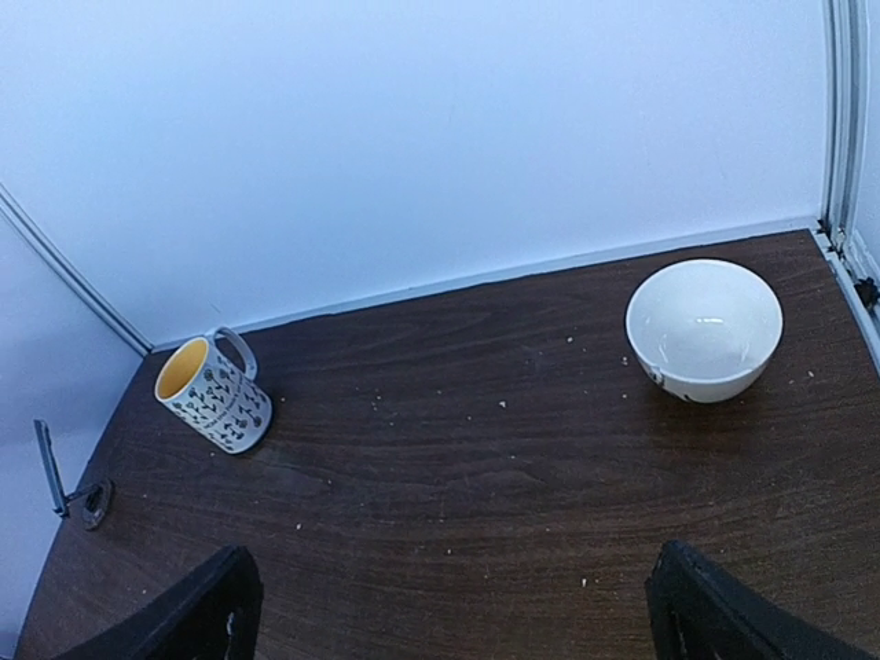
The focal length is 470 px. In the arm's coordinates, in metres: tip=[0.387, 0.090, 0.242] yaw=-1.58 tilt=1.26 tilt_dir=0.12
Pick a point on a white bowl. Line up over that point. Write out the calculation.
White bowl: pixel (704, 319)
Going straight down, the gripper lands at: (596, 656)
Error right in the picture ≈ 0.144 m
Error up in the picture ≈ 0.228 m
Picture right, in the arm's axes = (cos(yaw), sin(yaw)) = (cos(-1.58), sin(-1.58)) = (-0.009, -1.000)
Picture up, in the arm's axes = (-sin(yaw), cos(yaw)) = (1.000, -0.009)
Move = error right × picture right + error up × picture up = 0.144 × (-0.009, -1.000) + 0.228 × (1.000, -0.009) = (0.227, -0.146) m
Goal = tip + move = (0.387, 0.090) + (0.227, -0.146) = (0.614, -0.056) m
Distance to move = √(0.227² + (-0.146)²) = 0.270 m
Lined up before moving (within 0.02 m)? 0.270 ≥ 0.02, so no
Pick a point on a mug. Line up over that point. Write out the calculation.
Mug: pixel (202, 388)
Going straight down, the gripper lands at: (596, 656)
Error right in the picture ≈ -0.326 m
Error up in the picture ≈ 0.248 m
Picture right, in the arm's axes = (cos(yaw), sin(yaw)) = (cos(-1.58), sin(-1.58)) = (-0.009, -1.000)
Picture up, in the arm's axes = (-sin(yaw), cos(yaw)) = (1.000, -0.009)
Move = error right × picture right + error up × picture up = -0.326 × (-0.009, -1.000) + 0.248 × (1.000, -0.009) = (0.251, 0.324) m
Goal = tip + move = (0.387, 0.090) + (0.251, 0.324) = (0.638, 0.414) m
Distance to move = √(0.251² + 0.324²) = 0.410 m
Lined up before moving (within 0.02 m)? 0.410 ≥ 0.02, so no
